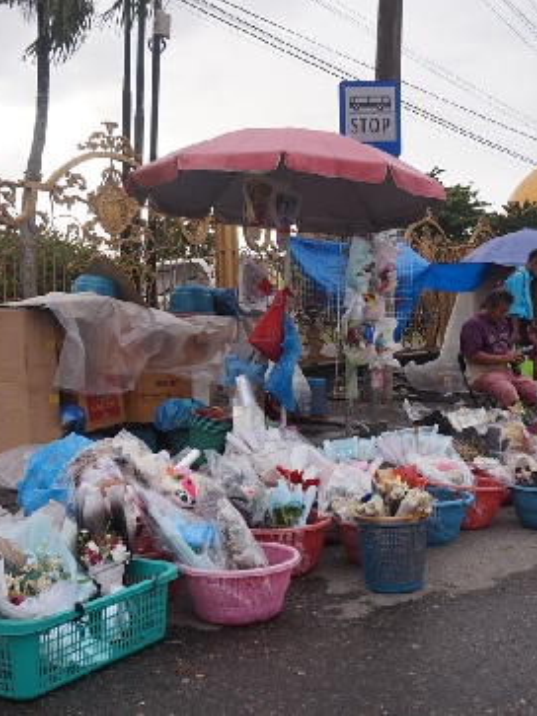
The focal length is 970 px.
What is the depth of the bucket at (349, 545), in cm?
494.1
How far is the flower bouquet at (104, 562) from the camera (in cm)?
369.3
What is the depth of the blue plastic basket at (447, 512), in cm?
534.8
